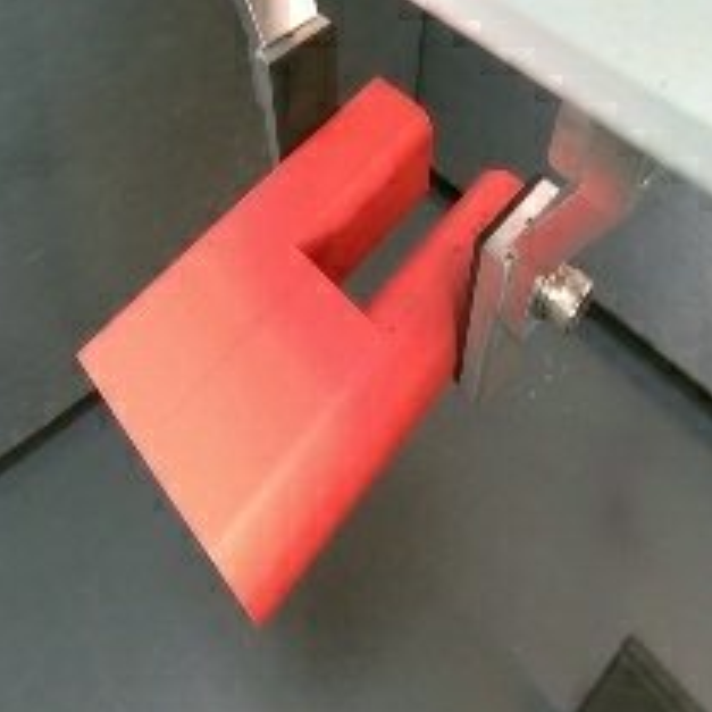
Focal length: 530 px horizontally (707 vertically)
- true distance pixel <539, 373> to pixel <546, 679>: 0.11 m
- pixel <505, 18> depth: 0.07 m
- estimated depth of pixel <1, 260>: 0.22 m
